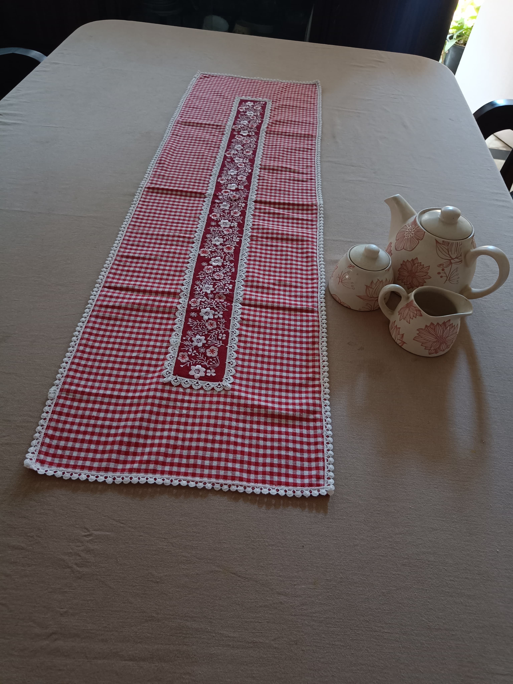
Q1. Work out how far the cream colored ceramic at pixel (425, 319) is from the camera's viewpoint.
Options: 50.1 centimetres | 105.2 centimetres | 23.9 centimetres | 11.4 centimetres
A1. 105.2 centimetres

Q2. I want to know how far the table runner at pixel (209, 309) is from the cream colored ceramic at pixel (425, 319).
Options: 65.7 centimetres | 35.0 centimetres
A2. 35.0 centimetres

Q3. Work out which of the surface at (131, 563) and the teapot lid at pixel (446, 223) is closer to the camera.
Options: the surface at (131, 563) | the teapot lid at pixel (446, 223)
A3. the surface at (131, 563)

